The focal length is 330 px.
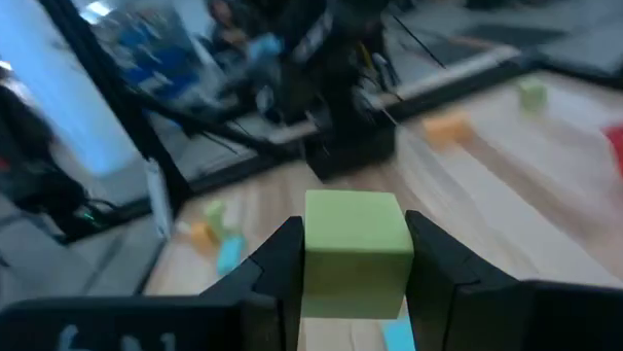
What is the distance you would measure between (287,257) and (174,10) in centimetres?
445.6

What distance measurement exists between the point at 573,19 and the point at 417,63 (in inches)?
56.63

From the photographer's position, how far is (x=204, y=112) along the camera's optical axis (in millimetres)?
1005

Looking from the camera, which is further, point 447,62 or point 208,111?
point 447,62

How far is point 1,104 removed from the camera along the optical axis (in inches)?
23.18

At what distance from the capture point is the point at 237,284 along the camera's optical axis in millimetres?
62

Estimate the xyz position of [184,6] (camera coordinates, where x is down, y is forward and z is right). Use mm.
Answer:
(-1949, 3797, -1467)

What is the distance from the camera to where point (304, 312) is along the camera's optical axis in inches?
3.78

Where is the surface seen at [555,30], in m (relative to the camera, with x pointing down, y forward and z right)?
(-1.300, 2.934, 2.187)

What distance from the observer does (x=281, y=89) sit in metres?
0.322

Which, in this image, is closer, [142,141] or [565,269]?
[565,269]

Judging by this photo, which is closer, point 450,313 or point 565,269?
point 450,313

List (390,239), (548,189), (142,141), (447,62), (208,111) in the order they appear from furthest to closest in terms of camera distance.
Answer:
(447,62) > (208,111) > (142,141) > (548,189) > (390,239)

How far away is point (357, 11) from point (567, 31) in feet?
11.609

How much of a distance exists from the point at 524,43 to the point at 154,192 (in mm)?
3357

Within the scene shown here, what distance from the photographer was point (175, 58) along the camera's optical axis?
387.0 centimetres

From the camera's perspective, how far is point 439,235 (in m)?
0.086

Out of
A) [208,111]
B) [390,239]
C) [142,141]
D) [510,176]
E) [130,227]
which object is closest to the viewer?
[390,239]

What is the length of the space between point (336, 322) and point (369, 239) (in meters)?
0.262

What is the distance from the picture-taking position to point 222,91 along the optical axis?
1.057 metres

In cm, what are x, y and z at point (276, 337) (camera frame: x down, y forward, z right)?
(2.9, 6.0, -0.6)

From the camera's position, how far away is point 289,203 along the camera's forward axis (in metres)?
0.533

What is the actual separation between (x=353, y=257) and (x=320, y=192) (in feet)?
0.103
